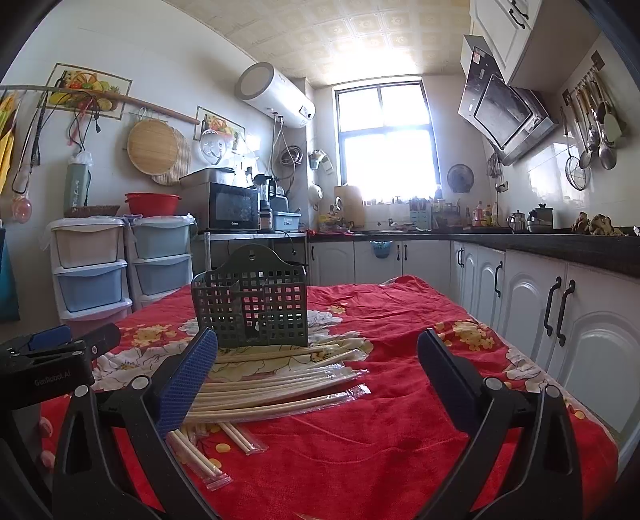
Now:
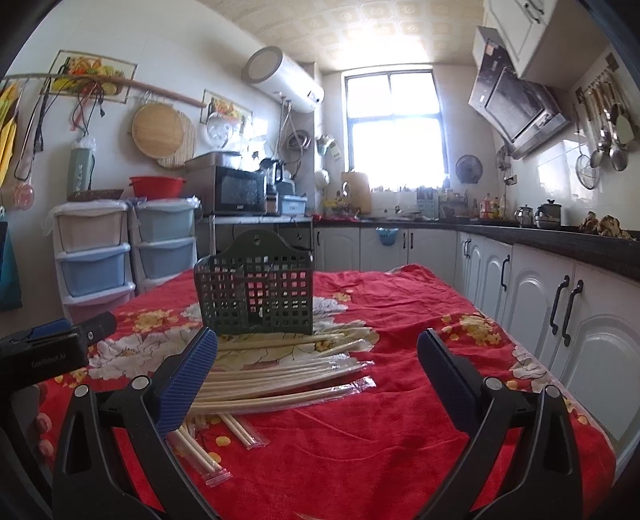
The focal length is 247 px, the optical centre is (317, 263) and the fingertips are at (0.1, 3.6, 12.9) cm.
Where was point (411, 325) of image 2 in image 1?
[405, 333]
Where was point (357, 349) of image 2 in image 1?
[352, 359]
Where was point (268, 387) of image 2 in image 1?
[265, 396]
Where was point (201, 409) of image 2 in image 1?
[201, 418]
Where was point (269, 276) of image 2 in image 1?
[264, 290]
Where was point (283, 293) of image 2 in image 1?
[278, 307]
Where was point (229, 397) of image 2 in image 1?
[227, 406]
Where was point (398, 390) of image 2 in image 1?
[392, 396]
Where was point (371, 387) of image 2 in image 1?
[366, 394]
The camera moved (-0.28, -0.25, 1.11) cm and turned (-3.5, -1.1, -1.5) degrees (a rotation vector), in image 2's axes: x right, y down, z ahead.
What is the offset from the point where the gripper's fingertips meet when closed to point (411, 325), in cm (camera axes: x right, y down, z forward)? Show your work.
Same point in image 1: (405, 333)
Lens distortion: small
Without the rotation = (405, 333) rotated by (3.5, 1.1, 1.5) degrees = (407, 320)
Parallax in y = 320 − 325 = -5 px, too small to triangulate
Estimated depth ≈ 35.0 cm
Right of the camera ≈ 14.3 cm
Down from the camera ≈ 9.4 cm
From the fingertips = (right, down, depth) − fingertips = (14.3, 9.4, 35.0) − (0.1, 3.6, 12.9) = (14.2, 5.8, 22.1) cm
Would closing now pinch that exact spot? no
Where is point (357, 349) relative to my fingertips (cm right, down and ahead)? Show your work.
Same point in image 1: (352, 359)
Lens distortion: small
Without the rotation = (352, 359) rotated by (3.5, 1.1, 1.5) degrees = (354, 343)
Parallax in y = 343 − 349 = -6 px, too small to triangulate
Estimated depth ≈ 31.5 cm
Right of the camera ≈ 5.3 cm
Down from the camera ≈ 11.6 cm
From the fingertips = (right, down, depth) − fingertips = (5.3, 11.6, 31.5) − (0.1, 3.6, 12.9) = (5.2, 8.0, 18.6) cm
Would closing now pinch that exact spot? no
